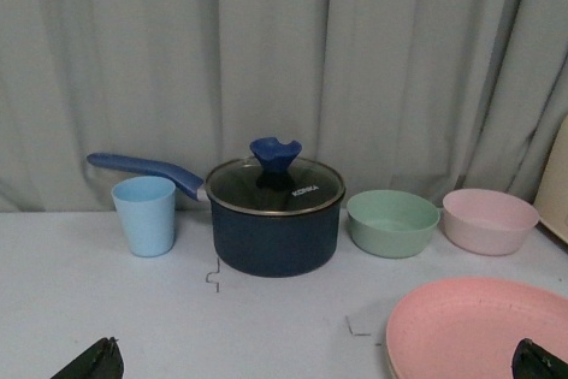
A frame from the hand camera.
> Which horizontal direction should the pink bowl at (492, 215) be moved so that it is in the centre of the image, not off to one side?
left
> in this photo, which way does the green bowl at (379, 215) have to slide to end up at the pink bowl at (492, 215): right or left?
right
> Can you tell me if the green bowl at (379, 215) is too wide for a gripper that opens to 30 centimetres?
No.
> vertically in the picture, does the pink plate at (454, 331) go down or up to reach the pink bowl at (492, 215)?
up
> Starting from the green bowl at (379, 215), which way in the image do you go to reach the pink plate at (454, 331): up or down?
down
